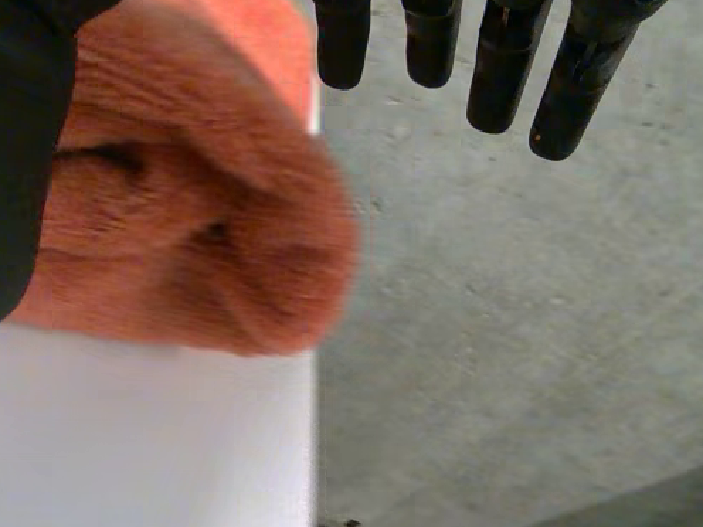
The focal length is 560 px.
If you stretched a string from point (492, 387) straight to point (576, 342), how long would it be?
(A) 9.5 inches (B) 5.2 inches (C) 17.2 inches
(B)
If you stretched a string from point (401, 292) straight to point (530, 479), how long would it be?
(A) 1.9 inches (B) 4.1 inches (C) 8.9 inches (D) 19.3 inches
(D)
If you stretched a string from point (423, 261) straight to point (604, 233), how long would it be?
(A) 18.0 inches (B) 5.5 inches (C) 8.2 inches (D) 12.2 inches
(C)
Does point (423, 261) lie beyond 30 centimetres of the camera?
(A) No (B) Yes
(B)
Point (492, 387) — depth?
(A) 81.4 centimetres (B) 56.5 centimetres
(A)
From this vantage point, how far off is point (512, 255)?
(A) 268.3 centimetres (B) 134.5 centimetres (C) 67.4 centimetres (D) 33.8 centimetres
(C)
